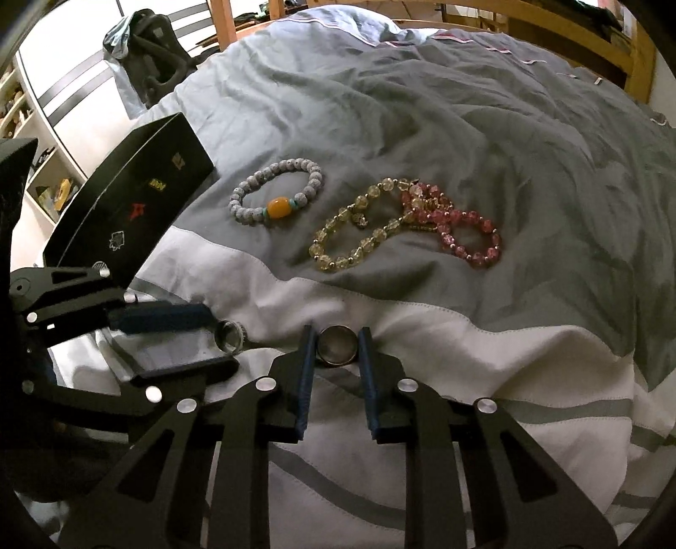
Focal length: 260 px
Operator: Give the depth of the grey duvet seen at x=423, y=127 relative to the camera.
Robot: Approx. 17.3cm
Operator: Compute the norm of the vector from the point at x=309, y=178 to the grey duvet seen at x=423, y=127.
Robot: Approx. 9.8cm
Operator: Tell me the distance from the camera to the point at x=357, y=433.
Robot: Approx. 9.1cm
